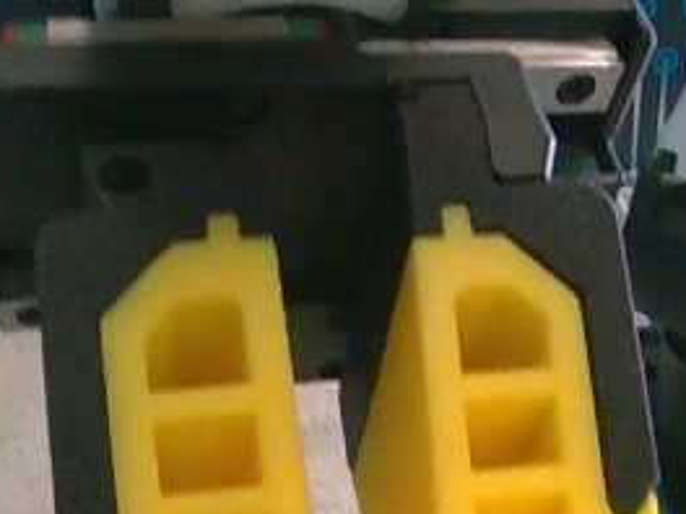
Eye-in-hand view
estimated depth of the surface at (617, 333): 11.5 centimeters
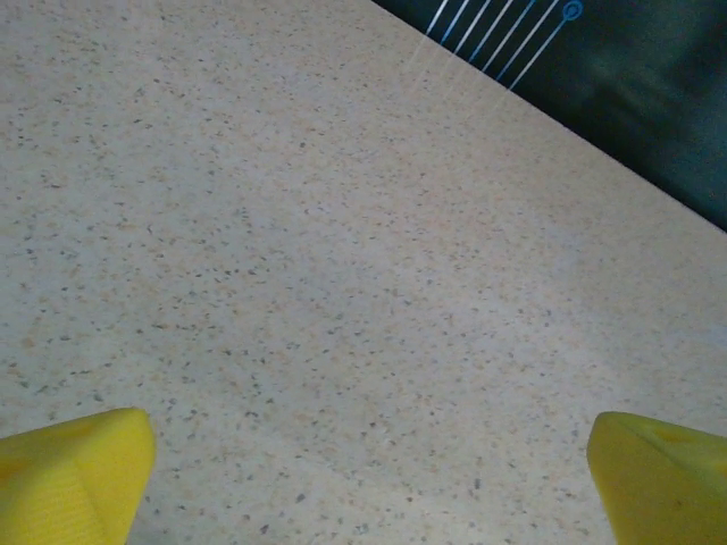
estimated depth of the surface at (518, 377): 27.7 centimeters
